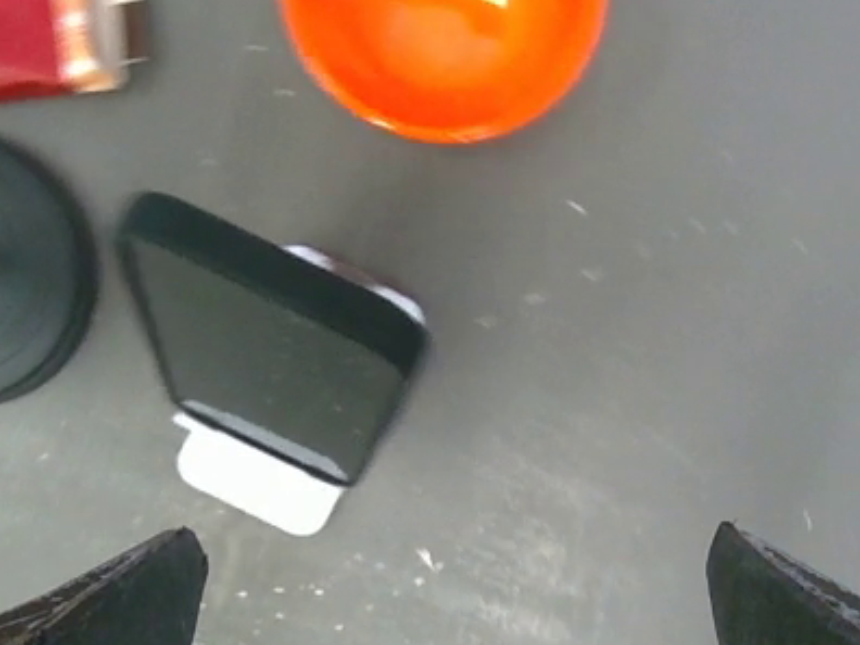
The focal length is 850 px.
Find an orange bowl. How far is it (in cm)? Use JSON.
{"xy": [446, 18], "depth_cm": 32.5}
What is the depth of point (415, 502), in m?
0.371
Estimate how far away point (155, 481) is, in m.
0.363
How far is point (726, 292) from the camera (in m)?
0.371
